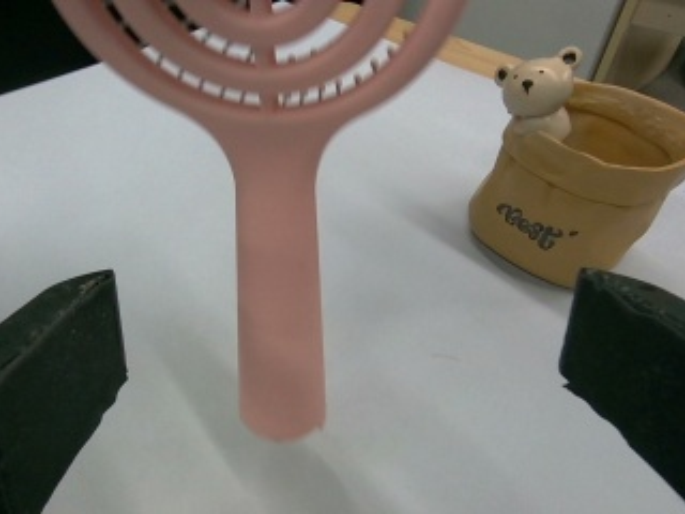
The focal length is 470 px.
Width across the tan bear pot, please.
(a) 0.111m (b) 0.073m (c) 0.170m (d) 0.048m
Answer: (b)
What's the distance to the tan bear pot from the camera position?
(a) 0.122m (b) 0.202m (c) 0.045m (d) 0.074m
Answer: (b)
